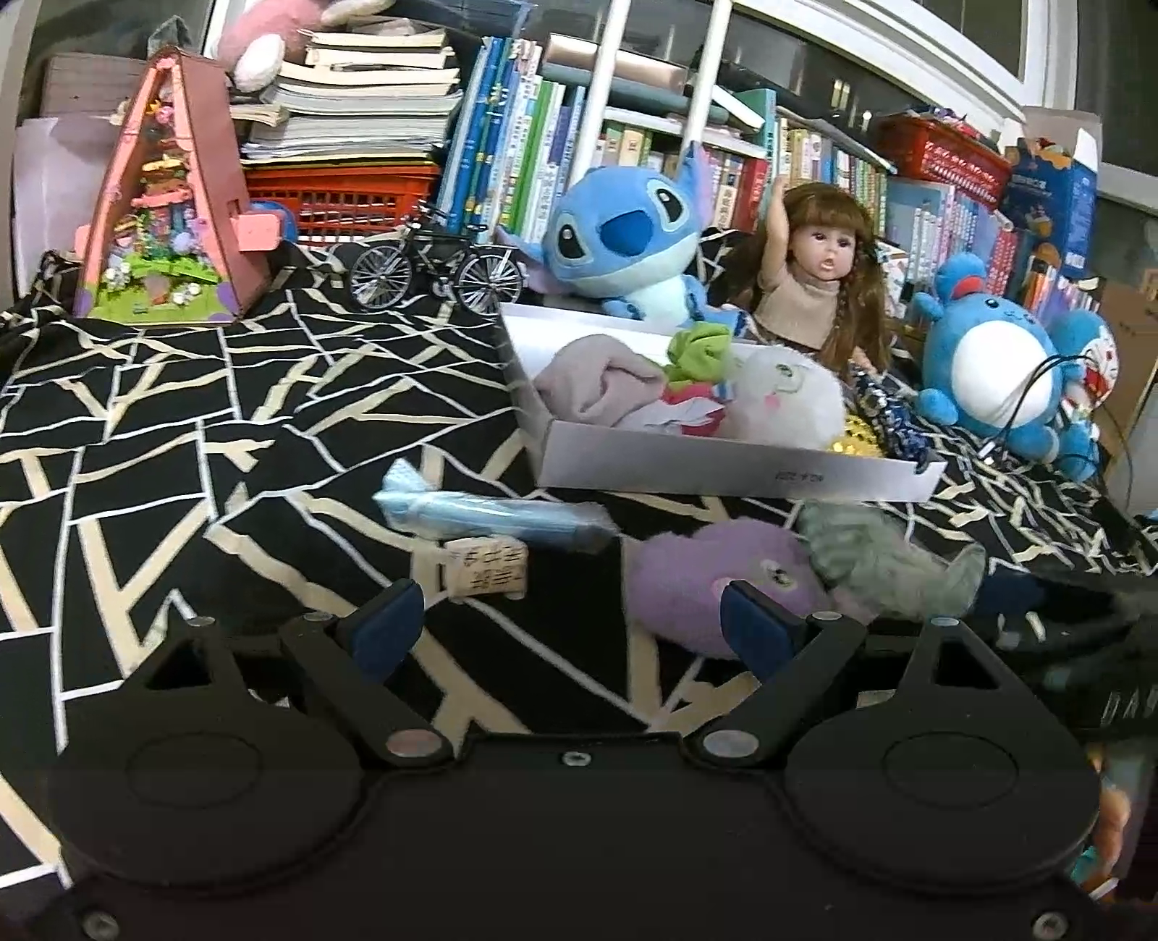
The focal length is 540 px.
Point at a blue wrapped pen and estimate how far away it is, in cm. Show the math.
Pixel: (493, 509)
Endpoints: (378, 491), (605, 543)
Size in pixels = √((605 − 378)² + (543 − 491)²) = 233 px
True size ≈ 9.0 cm
Distance = focal length × true size ÷ size in pixels = 540 × 9.0 ÷ 233 = 20.9 cm
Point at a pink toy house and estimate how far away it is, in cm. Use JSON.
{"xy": [173, 202], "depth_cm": 33.0}
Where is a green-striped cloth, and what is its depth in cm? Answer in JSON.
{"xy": [876, 560], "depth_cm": 17.7}
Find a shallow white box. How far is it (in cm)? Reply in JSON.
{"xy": [724, 475], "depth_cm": 28.4}
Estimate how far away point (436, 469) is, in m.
0.259
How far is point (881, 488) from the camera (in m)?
0.321
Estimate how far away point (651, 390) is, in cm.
30.4
